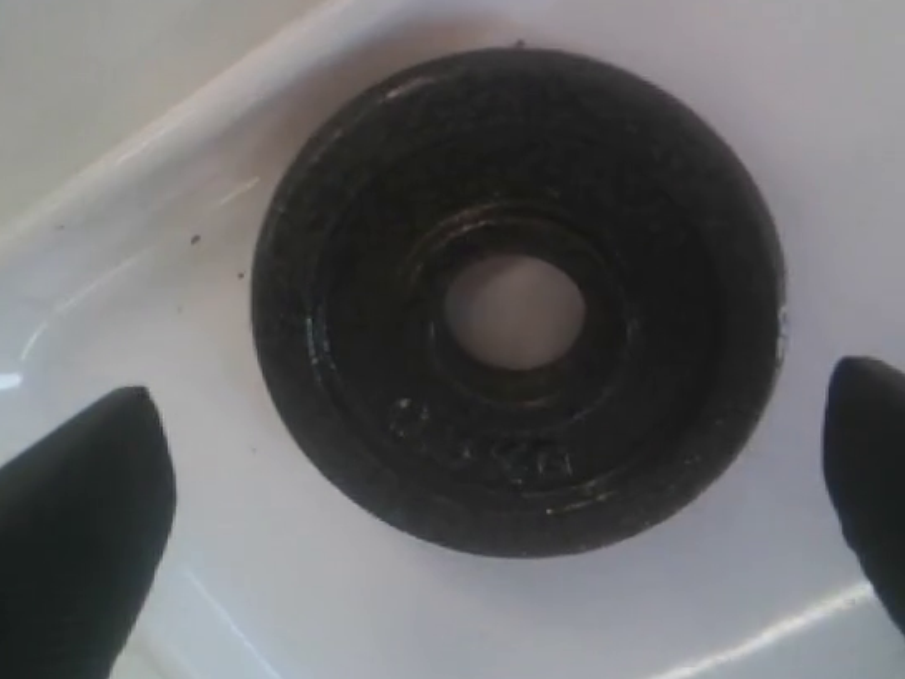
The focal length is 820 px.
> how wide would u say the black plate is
9.0 centimeters
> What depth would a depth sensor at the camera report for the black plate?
14.1 centimeters
